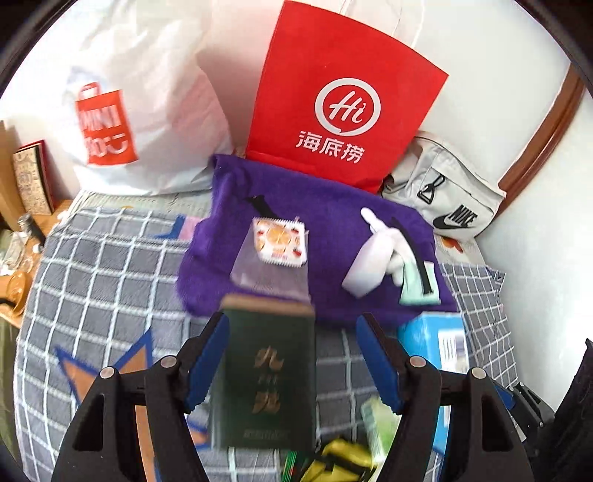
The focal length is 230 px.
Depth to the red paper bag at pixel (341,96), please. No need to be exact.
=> Maybe 22 centimeters.
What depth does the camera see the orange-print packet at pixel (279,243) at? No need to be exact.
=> Maybe 26 centimeters.
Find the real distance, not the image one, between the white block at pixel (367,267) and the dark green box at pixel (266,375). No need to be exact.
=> ~16 centimeters
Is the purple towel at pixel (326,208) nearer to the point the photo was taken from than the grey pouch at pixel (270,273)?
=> no
